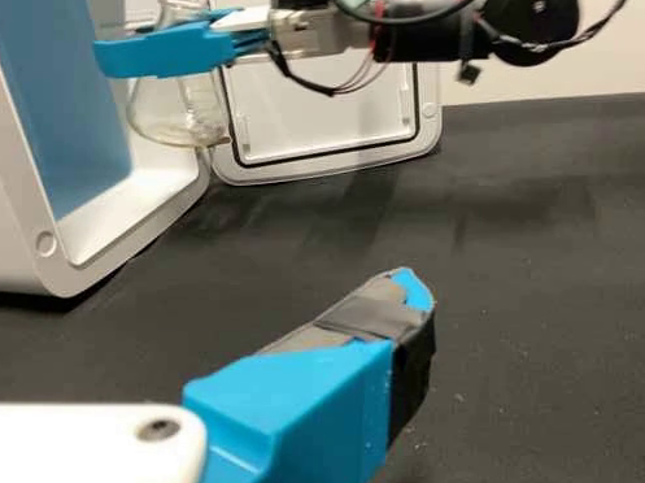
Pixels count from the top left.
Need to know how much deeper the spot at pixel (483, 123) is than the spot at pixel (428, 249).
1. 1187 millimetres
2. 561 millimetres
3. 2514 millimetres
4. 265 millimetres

4.

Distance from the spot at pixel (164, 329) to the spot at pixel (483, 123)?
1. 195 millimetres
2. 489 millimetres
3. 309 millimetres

2.

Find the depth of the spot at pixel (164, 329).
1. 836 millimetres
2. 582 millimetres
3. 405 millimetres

3.

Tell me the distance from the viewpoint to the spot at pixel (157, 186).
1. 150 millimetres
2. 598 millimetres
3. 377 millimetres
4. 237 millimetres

2.

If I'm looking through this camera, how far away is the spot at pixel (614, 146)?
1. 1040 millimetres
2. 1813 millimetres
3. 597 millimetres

3.

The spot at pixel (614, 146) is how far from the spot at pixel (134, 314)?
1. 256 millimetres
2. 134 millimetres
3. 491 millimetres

3.

